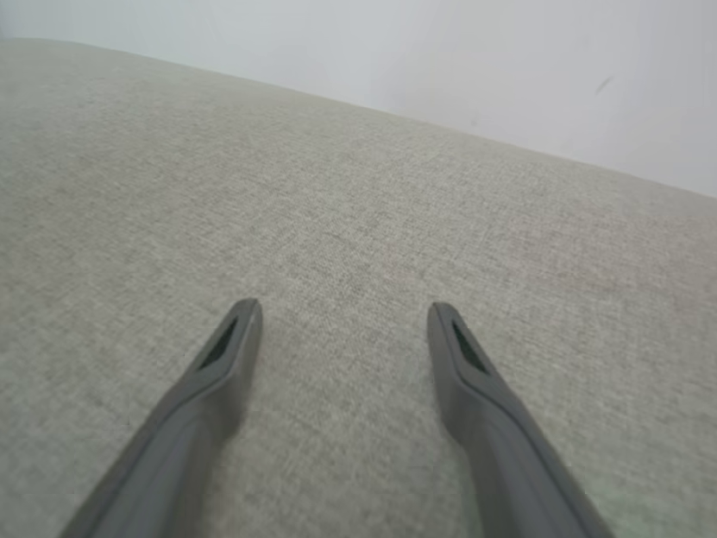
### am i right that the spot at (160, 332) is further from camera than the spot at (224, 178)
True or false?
false

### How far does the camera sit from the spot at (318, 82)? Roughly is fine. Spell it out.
fifty-seven centimetres

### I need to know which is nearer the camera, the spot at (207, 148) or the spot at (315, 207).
the spot at (315, 207)

